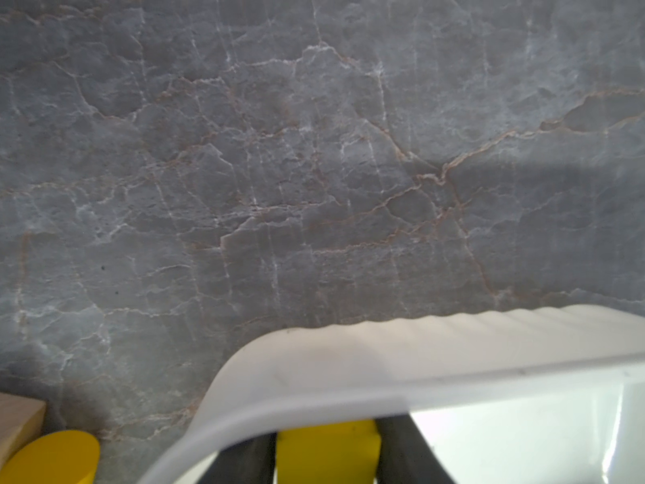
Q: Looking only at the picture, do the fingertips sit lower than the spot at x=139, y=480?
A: no
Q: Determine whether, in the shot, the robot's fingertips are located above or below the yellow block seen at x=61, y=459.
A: above
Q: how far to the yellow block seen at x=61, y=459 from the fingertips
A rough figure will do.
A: ~11 cm
